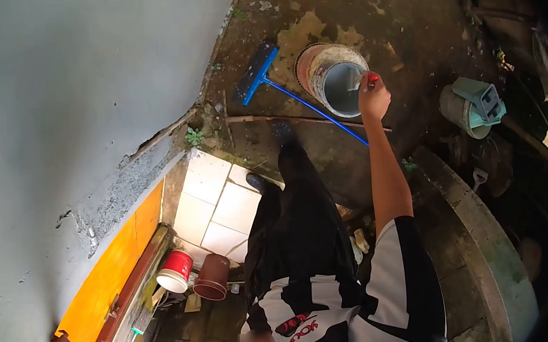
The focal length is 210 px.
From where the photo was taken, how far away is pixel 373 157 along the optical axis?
1.489 ft

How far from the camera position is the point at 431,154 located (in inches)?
41.18

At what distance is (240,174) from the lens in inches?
57.42

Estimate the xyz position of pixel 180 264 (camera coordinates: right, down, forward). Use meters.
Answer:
(-0.909, 0.941, 1.810)

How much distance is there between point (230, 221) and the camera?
1659mm

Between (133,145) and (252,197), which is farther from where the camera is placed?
(252,197)

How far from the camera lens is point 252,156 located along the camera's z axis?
141.1cm

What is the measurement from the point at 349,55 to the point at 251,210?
121.1 cm

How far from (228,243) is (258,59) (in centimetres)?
155.7

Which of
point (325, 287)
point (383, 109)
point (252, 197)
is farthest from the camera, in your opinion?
point (252, 197)

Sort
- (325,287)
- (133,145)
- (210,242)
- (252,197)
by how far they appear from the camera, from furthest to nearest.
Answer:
(210,242)
(252,197)
(133,145)
(325,287)

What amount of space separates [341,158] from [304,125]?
372mm

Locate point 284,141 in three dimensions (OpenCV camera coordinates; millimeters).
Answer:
(64, -183, 1297)

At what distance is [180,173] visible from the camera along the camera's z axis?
145.7cm

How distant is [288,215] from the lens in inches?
26.03

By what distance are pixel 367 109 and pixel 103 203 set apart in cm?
82.9

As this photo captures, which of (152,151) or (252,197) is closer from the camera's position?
(152,151)

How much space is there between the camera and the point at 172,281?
1.602 meters

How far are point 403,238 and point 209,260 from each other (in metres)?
2.051

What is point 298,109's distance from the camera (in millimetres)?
1222

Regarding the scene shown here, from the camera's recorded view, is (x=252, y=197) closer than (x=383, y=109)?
No

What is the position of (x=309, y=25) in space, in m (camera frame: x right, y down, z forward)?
(0.215, -0.795, 0.954)

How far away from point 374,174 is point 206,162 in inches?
46.96
